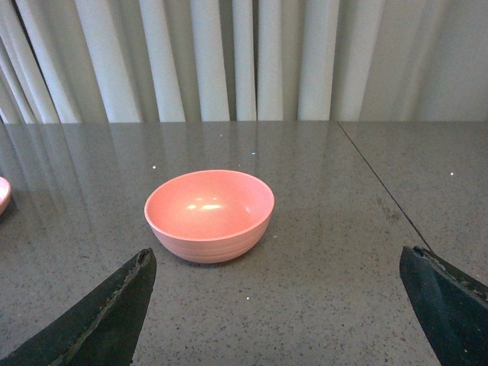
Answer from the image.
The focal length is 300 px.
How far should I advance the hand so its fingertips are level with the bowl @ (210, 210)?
24.4 centimeters.
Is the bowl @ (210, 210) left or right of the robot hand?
Left.
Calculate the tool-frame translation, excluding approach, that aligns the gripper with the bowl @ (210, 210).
Left 5.2 centimeters, down 14.9 centimeters.
